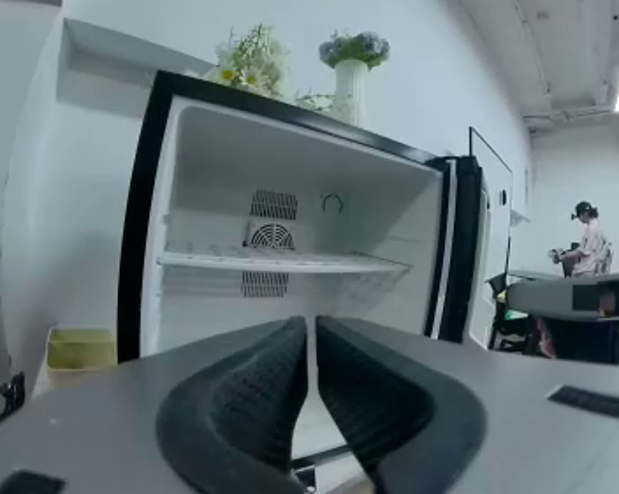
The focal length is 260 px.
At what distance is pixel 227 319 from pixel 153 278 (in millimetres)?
253

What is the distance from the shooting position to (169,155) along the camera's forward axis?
0.673 ft

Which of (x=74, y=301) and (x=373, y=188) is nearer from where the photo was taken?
(x=373, y=188)

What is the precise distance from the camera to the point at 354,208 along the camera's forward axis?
20.42 inches

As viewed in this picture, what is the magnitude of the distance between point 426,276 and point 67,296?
0.760 metres

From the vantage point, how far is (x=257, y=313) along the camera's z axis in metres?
0.477

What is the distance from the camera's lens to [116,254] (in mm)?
573

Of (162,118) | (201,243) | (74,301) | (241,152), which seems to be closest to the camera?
(162,118)

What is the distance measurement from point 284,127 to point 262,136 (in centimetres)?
3.1

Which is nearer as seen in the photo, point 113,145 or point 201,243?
point 201,243

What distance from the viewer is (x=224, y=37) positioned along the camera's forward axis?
1.684ft

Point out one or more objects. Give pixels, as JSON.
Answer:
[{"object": "white shelf", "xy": [278, 264]}, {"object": "person", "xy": [591, 236]}]

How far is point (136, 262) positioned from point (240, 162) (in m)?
0.213

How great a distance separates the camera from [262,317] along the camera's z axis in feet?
1.584

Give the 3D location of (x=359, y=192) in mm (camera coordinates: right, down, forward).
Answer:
(97, -103, 495)

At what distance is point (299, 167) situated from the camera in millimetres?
369

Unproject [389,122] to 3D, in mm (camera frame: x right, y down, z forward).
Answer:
(335, -502, 978)

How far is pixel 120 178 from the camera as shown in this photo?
55.1cm
